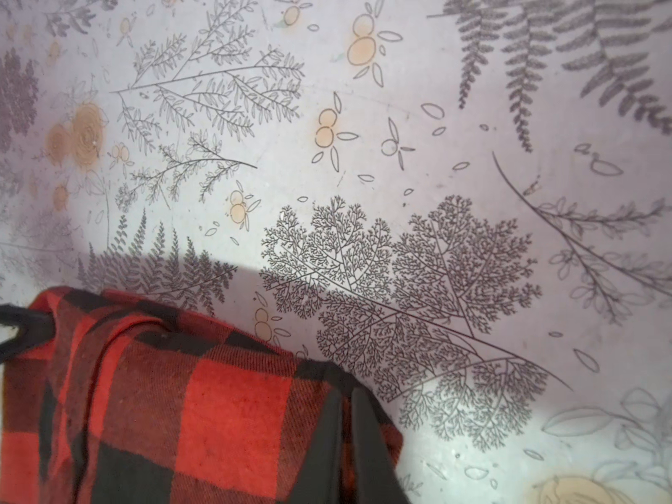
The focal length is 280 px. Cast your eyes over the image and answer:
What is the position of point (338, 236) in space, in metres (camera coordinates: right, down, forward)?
(0.001, -0.007, 0.131)

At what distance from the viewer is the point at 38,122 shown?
242 mm

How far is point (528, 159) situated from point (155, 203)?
0.665 ft

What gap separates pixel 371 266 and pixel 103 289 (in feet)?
0.67

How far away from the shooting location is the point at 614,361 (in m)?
0.09

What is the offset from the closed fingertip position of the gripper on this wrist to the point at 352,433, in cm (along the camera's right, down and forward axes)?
(0.2, -0.3, -1.8)

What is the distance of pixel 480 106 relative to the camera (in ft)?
0.34

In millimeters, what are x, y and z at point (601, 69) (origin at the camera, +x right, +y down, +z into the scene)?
(86, -56, 87)

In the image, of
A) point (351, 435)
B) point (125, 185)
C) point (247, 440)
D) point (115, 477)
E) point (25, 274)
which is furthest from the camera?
point (25, 274)

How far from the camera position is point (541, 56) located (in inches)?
3.68

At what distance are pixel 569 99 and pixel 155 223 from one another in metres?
0.22

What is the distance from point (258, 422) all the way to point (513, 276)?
0.11 metres

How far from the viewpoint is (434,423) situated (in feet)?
0.38

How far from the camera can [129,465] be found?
0.476ft

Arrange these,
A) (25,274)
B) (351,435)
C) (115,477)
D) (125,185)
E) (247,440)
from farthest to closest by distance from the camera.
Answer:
(25,274) > (125,185) > (115,477) > (247,440) > (351,435)

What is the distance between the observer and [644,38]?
0.08 meters

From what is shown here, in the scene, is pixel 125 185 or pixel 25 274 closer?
pixel 125 185

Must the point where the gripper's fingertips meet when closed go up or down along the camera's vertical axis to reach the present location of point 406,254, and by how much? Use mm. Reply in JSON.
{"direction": "up", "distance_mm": 47}

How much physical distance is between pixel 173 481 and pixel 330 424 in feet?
0.35

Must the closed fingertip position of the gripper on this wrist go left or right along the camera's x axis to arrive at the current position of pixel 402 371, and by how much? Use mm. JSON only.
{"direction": "right", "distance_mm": 25}

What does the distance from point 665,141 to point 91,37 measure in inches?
12.64

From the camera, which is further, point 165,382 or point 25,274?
point 25,274

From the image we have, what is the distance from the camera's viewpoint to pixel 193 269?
17.2 centimetres

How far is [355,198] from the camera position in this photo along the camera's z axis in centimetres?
12.6

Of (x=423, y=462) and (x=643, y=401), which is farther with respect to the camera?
(x=423, y=462)

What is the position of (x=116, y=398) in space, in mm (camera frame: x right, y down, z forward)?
(-109, 68, 147)

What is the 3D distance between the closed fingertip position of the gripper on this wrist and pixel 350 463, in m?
0.02
